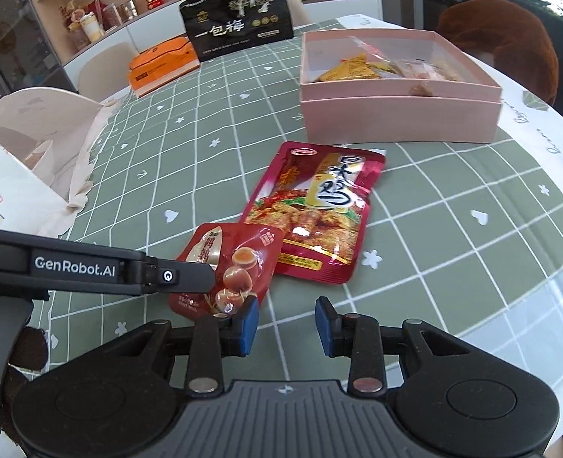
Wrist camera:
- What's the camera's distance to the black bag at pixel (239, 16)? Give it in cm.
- About 48.4 centimetres.
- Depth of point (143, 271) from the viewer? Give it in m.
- Estimated at 0.114 metres.
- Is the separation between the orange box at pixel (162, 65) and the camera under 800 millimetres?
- Yes.
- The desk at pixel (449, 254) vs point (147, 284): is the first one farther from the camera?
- Yes.
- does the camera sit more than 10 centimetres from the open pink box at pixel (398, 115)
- Yes.
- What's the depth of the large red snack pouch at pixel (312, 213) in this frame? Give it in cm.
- About 19.5 centimetres.
